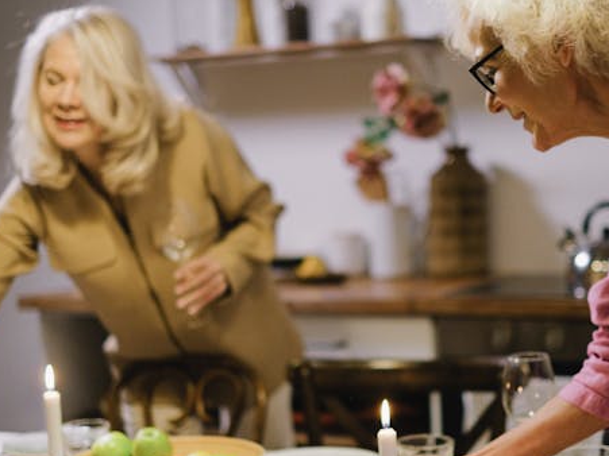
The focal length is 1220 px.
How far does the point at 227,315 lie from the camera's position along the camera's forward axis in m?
2.79

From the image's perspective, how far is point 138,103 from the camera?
2660 mm

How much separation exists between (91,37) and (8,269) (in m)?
0.52

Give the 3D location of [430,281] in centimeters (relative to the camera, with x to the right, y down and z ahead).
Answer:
(40, 17, 382)

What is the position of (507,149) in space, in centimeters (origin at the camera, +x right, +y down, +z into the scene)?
(64, -25, 386)

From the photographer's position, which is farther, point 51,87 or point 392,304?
point 392,304

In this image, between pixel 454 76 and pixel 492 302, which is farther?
pixel 454 76

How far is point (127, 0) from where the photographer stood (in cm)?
443

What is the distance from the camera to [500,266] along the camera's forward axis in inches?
154

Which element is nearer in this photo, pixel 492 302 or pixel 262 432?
pixel 262 432

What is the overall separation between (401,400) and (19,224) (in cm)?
118

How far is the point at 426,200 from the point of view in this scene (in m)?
3.99

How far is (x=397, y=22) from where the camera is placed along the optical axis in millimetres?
3841

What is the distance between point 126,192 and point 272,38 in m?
1.64

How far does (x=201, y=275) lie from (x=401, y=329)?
980 millimetres

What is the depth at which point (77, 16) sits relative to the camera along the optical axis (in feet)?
8.66

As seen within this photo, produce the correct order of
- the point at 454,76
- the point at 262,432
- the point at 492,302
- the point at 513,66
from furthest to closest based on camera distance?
the point at 454,76, the point at 492,302, the point at 262,432, the point at 513,66

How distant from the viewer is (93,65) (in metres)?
2.59

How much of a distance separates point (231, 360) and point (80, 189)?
50 centimetres

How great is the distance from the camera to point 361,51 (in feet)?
13.1

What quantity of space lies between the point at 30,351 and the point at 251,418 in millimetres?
2201

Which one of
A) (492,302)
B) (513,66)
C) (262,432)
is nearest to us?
(513,66)

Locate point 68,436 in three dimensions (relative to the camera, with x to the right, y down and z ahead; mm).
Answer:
(-401, 354, 2076)
